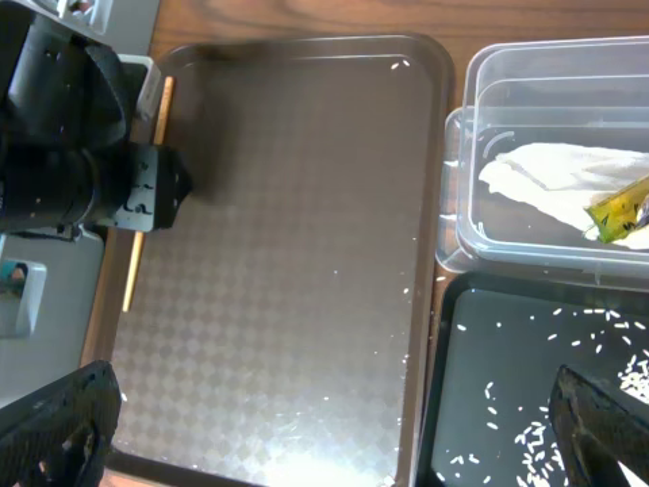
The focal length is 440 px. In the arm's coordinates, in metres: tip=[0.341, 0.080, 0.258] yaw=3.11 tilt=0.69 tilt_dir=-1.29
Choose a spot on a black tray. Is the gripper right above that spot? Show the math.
Black tray: at (509, 356)
Where the gripper would land: (414, 359)
Offset right in the image ≈ 0.070 m
Offset up in the image ≈ 0.002 m
Image right, in the arm's axes = (cos(yaw), sin(yaw)) = (cos(3.11), sin(3.11)) = (-1.000, 0.032)
Image up, in the arm's axes = (-sin(yaw), cos(yaw)) = (-0.032, -1.000)
Move = offset right * image right + offset up * image up = 0.070 * (-1.000, 0.032) + 0.002 * (-0.032, -1.000) = (-0.070, 0.000) m
New position = tip + move = (0.341, 0.080) + (-0.070, 0.000) = (0.271, 0.080) m
Distance to move = sqrt((-0.070)^2 + 0.000^2) = 0.070 m
Lined up (within 0.02 m)? 0.070 >= 0.02, so no
